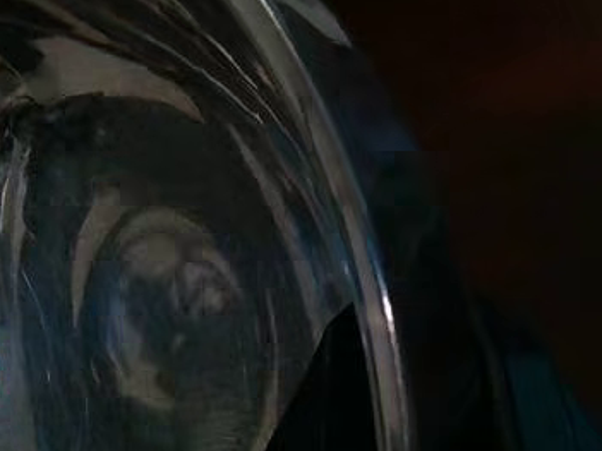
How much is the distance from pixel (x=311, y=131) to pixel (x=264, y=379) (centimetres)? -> 6.6 centimetres
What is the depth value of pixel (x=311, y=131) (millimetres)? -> 65 millimetres
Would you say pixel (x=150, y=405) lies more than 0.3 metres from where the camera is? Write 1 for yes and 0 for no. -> 0
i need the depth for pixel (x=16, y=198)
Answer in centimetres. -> 14.8 centimetres
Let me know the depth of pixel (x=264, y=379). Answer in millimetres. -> 120 millimetres
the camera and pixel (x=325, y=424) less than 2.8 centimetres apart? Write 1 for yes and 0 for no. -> 0
